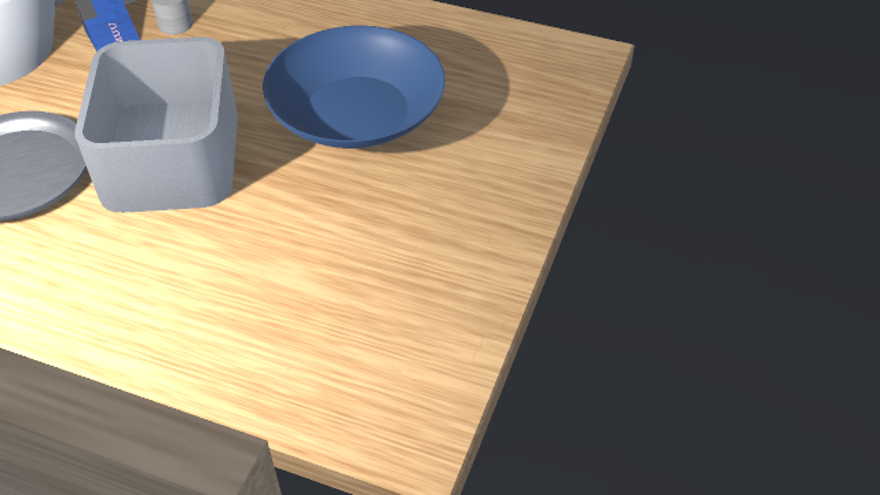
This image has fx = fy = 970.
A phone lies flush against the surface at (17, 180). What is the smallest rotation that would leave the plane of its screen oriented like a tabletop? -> approx. 0 degrees
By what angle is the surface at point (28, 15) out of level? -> approx. 79 degrees
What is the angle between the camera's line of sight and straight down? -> approx. 41 degrees
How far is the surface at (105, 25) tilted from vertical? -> approx. 51 degrees
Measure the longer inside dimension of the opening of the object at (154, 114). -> approx. 12.8 centimetres
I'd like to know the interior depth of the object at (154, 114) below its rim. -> approx. 6.8 centimetres
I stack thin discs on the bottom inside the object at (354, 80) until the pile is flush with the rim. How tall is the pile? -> approx. 3.4 centimetres
